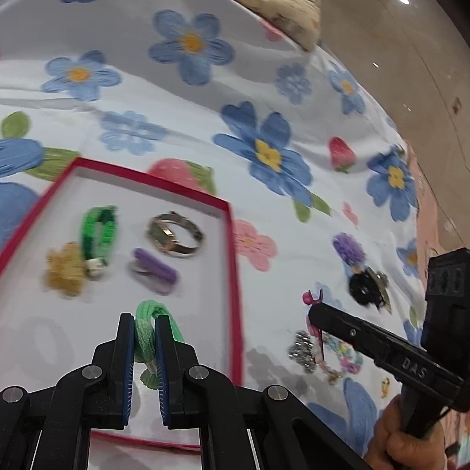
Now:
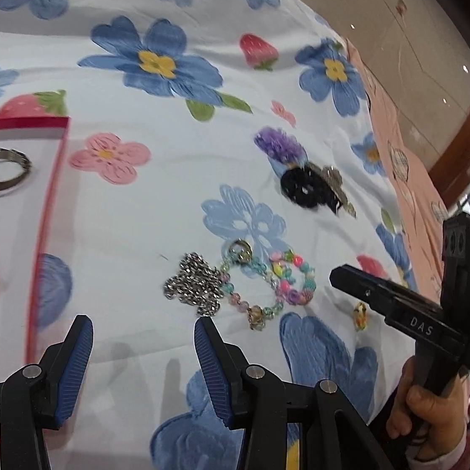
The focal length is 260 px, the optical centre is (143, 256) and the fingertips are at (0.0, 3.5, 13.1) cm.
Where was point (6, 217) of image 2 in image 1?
[190, 279]
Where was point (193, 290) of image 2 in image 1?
[302, 355]
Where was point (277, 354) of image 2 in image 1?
[342, 402]
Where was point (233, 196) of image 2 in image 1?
[322, 292]
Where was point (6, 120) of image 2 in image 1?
[171, 183]
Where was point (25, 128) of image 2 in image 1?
[189, 197]
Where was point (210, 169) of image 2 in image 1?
[309, 268]
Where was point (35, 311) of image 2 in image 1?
[239, 364]
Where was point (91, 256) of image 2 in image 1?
[252, 324]
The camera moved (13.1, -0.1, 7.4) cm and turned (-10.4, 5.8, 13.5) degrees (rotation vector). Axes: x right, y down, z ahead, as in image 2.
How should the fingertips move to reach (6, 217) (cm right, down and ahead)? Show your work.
Match in image 1: (190, 279)
Lens distortion: too large to triangulate
Depth ≈ 18.8 cm
Right of the camera ≈ -11.0 cm
Down from the camera ≈ -3.2 cm
From the fingertips = (right, down, depth) - fingertips = (-11.0, -3.2, 18.8) - (0.0, 3.5, 13.1) = (-11.0, -6.7, 5.7) cm
Between the fingers? no
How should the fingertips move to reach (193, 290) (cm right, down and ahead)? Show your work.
Match in image 1: (302, 355)
Lens distortion: too large to triangulate
Depth ≈ 18.8 cm
Right of the camera = (x - centre x) × depth / focal length = (193 - 143) × 18.8 / 260 = 3.6 cm
Down from the camera = (y - centre y) × depth / focal length = (290 - 256) × 18.8 / 260 = 2.5 cm
From the fingertips = (right, down, depth) - fingertips = (3.6, 2.5, 18.8) - (0.0, 3.5, 13.1) = (3.6, -1.0, 5.7) cm
Between the fingers? no
